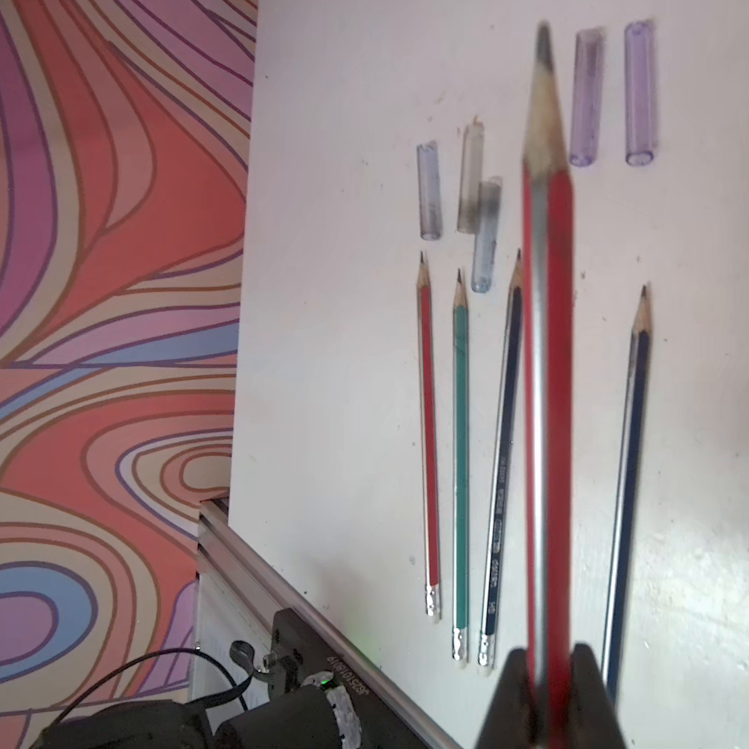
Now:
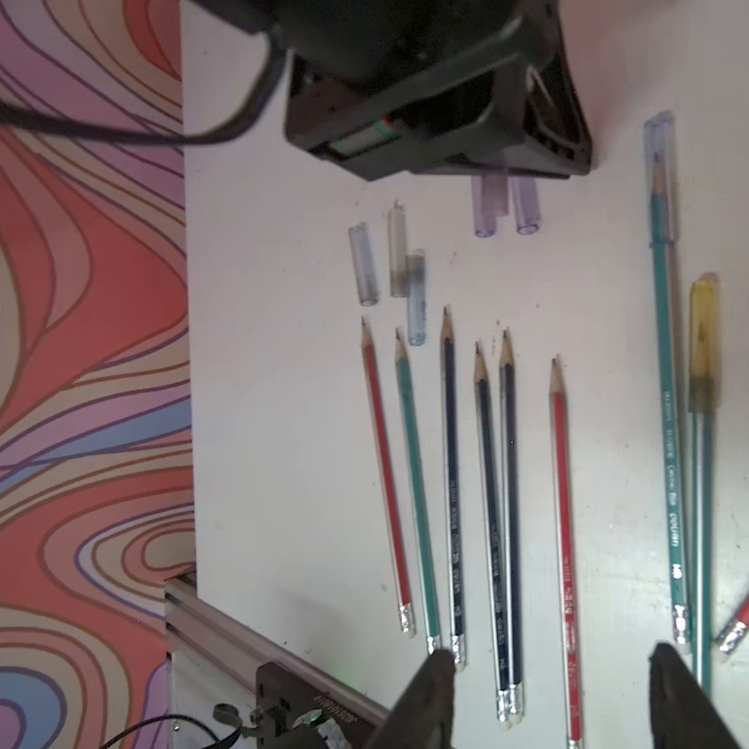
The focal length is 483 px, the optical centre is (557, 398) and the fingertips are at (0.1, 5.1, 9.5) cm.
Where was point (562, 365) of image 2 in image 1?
[656, 337]
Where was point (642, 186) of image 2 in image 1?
out of view
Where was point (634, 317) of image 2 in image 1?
out of view
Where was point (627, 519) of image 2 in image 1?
[723, 548]
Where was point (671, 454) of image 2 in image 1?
out of view
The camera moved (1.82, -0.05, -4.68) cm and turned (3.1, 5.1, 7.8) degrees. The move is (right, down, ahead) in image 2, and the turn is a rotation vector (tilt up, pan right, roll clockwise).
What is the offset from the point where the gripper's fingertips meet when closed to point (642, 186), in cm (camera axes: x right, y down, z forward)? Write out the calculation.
In image 1: out of view, so can't triangulate
Depth ≈ 21.0 cm
Right of the camera ≈ 3.7 cm
Down from the camera ≈ -8.6 cm
Offset = (right, down, depth) − fingertips = (3.7, -8.6, 21.0) − (0.1, 5.1, 9.5) = (3.6, -13.7, 11.5) cm
Is that point where the fingertips would close? no
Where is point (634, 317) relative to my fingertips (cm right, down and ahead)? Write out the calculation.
In image 1: out of view, so can't triangulate
Depth ≈ 21.3 cm
Right of the camera ≈ 3.4 cm
Down from the camera ≈ -3.3 cm
Offset = (right, down, depth) − fingertips = (3.4, -3.3, 21.3) − (0.1, 5.1, 9.5) = (3.3, -8.4, 11.8) cm
Is that point where the fingertips would close? no
